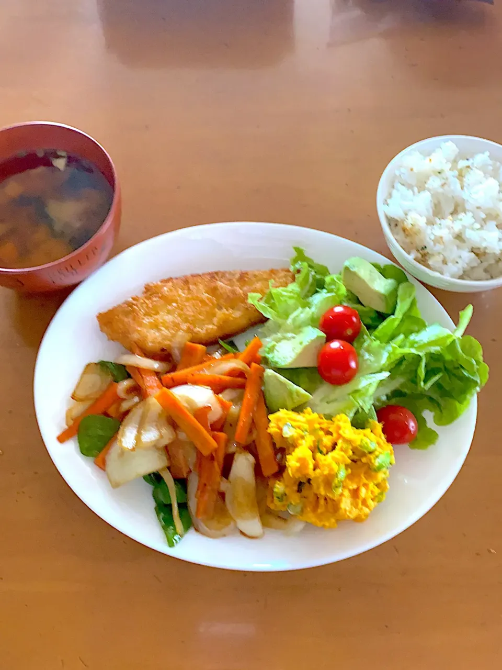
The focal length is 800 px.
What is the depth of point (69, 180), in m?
0.504
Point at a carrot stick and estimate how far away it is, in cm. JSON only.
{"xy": [263, 439], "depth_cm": 47.9}
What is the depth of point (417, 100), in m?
0.589
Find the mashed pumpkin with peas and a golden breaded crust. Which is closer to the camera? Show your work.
Mashed pumpkin with peas: at (328, 467), depth ~ 44.4 cm
Golden breaded crust: at (190, 310), depth ~ 51.2 cm
Comparison: 44.4 < 51.2
Answer: mashed pumpkin with peas
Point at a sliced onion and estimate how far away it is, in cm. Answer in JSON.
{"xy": [243, 495], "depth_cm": 47.0}
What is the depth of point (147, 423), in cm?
47.6
